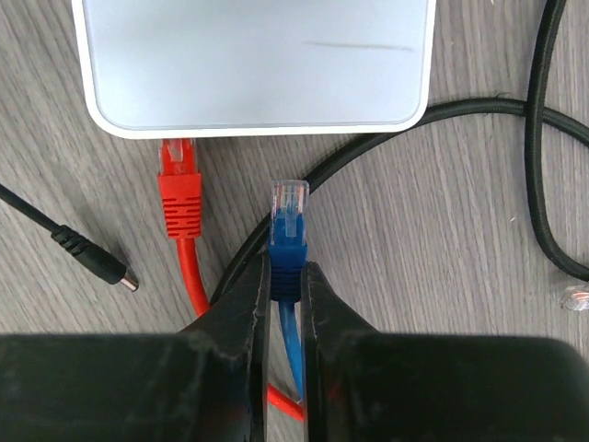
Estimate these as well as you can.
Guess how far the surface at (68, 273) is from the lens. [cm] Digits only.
13.9

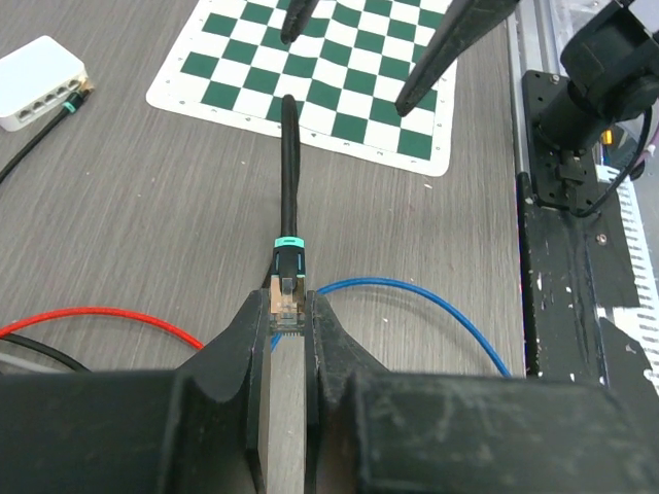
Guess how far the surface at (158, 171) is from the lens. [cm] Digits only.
43.3

